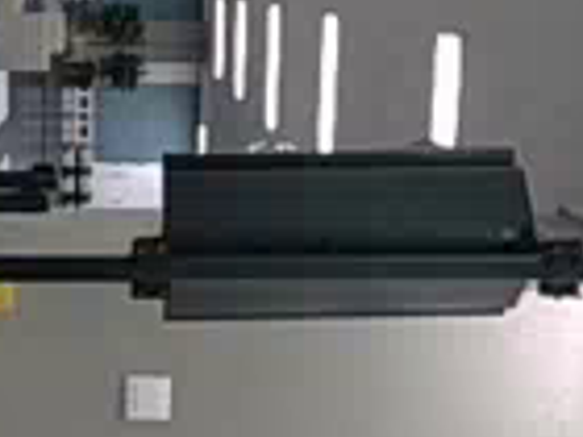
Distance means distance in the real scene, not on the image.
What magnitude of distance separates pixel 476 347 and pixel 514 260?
92.9cm

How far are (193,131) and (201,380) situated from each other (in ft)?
29.984

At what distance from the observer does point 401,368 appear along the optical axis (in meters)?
2.639

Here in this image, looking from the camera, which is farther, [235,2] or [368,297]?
[235,2]

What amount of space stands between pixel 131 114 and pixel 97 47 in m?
0.952

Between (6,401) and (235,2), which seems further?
(235,2)

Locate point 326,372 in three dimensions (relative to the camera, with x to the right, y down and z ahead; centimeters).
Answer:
(8.3, 41.8, 259.8)

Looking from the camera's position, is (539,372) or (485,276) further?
(539,372)

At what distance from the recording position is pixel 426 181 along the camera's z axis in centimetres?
182.5

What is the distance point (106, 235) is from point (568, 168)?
1.690 meters

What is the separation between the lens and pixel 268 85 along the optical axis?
8497 millimetres

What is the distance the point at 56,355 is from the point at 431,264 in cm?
115.1

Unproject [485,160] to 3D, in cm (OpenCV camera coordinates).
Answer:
(36.9, -12.0, 186.6)

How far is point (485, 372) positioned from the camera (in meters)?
2.690

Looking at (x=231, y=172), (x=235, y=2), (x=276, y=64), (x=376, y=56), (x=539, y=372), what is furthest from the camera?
(x=235, y=2)

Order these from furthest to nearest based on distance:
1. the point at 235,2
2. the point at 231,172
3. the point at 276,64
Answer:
the point at 235,2 > the point at 276,64 > the point at 231,172

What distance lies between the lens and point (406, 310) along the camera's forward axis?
6.266ft

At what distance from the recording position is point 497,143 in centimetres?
400.7

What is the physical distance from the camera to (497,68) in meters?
3.986

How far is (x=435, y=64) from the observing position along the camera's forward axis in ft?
15.368

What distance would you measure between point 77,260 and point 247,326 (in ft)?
3.142

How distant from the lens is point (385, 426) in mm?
2666

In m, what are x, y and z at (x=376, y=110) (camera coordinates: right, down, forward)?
(0.492, -0.660, 5.568)
